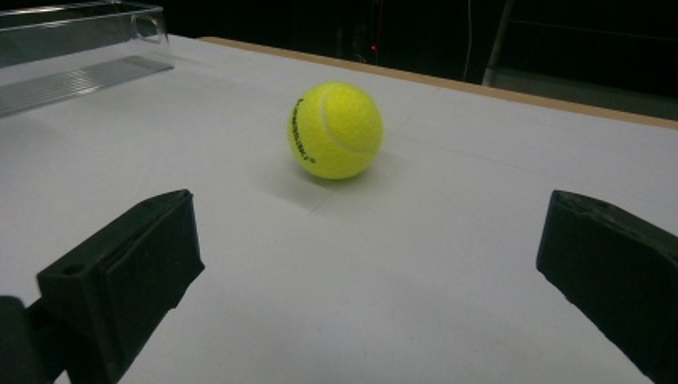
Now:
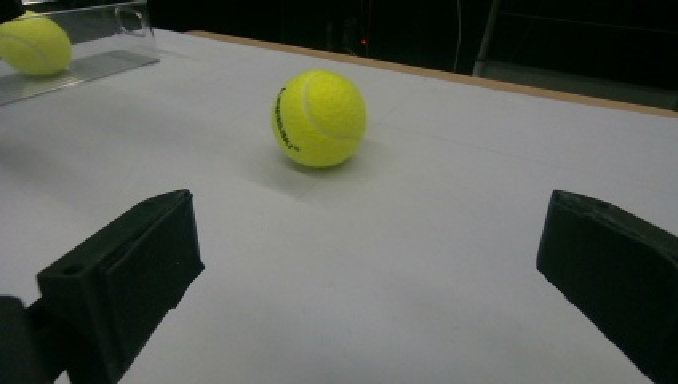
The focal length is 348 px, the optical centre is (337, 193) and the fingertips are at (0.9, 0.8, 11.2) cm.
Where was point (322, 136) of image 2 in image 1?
[338, 148]
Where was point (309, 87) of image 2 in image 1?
[327, 99]
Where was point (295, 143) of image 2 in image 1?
[310, 154]
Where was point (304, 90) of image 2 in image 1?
[322, 102]
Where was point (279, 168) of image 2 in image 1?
[293, 180]
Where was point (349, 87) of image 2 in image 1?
[366, 100]
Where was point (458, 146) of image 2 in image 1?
[472, 159]
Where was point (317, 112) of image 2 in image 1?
[335, 125]
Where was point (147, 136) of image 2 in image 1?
[161, 144]
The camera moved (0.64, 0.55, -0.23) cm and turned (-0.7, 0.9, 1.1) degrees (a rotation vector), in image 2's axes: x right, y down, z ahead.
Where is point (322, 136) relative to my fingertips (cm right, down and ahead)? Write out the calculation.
Match in image 1: (338, 148)
Lens distortion: small
Without the rotation = (338, 148) rotated by (0.7, -0.9, -1.1) degrees = (332, 144)
Disparity in x = 332 − 322 = 10 px
Pixels from centre = 332 − 337 = -5 px
Depth = (focal length × move right − pixels from centre × move ahead) ÷ disparity = (348 × 0.64 − (-5) × (-0.23)) ÷ 10 = (222.72 − 1.15) ÷ 10 = 221.57 ÷ 10 = 22.2 cm
Right of the camera = (x − centre x) × depth ÷ focal length = (322 − 337) × 22.2 ÷ 348 = -1.0 cm
Down from the camera = (y − centre y) × depth ÷ focal length = (136 − 193) × 22.2 ÷ 348 = -3.6 cm
From the fingertips = (right, down, depth) − fingertips = (-1.0, -3.6, 22.2) − (0.9, 0.8, 11.2) = (-1.9, -4.4, 11.0) cm
Between the fingers? no
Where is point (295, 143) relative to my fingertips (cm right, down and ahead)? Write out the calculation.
Match in image 1: (310, 154)
Lens distortion: small
Without the rotation = (310, 154) rotated by (0.7, -0.9, -1.1) degrees = (304, 150)
Disparity in x = 304 − 295 = 9 px, too small to triangulate
Estimated depth ≈ 22.4 cm
Right of the camera = (x − centre x) × depth ÷ focal length = (295 − 337) × 22.4 ÷ 348 = -2.7 cm
Down from the camera = (y − centre y) × depth ÷ focal length = (143 − 193) × 22.4 ÷ 348 = -3.2 cm
From the fingertips = (right, down, depth) − fingertips = (-2.7, -3.2, 22.4) − (0.9, 0.8, 11.2) = (-3.6, -4.0, 11.2) cm
Between the fingers? no
